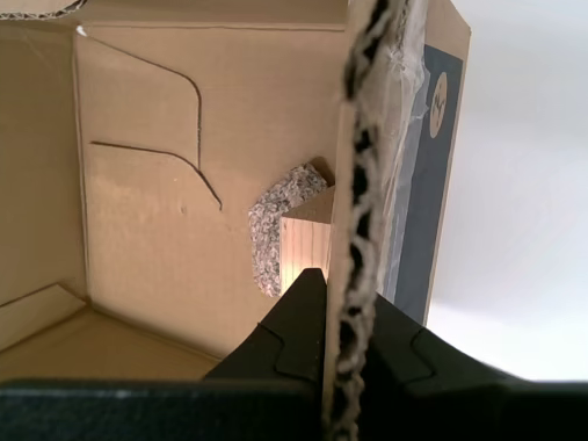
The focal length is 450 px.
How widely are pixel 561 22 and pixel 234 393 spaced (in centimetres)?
28.5

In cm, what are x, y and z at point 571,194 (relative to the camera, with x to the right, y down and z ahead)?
(14.9, -1.4, 24.2)

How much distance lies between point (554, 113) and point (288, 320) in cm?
23.5

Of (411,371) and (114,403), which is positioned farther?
(411,371)

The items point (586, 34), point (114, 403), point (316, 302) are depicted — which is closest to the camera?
point (114, 403)

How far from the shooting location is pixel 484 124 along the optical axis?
0.261 m

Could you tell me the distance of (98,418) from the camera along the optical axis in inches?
1.35

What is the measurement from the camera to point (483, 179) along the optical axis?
25.9cm

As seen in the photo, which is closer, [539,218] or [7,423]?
[7,423]

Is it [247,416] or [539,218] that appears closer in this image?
[247,416]

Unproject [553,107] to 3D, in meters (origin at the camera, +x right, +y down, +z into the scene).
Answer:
(0.143, -0.062, 0.245)

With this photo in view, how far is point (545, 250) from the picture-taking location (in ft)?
0.809

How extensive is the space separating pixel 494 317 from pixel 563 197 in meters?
0.075

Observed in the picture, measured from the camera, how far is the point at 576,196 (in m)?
0.242

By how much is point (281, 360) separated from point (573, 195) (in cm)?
23.8

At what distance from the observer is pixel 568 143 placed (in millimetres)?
242

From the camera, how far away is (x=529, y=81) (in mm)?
251

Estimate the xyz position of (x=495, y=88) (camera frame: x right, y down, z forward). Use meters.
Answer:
(0.117, -0.077, 0.259)

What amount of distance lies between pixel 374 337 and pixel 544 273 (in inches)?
8.54

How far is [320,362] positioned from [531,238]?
224mm

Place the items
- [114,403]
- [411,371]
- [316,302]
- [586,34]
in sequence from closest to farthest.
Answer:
[114,403], [411,371], [316,302], [586,34]

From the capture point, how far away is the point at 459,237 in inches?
10.35

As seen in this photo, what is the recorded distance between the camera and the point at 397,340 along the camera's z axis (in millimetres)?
69
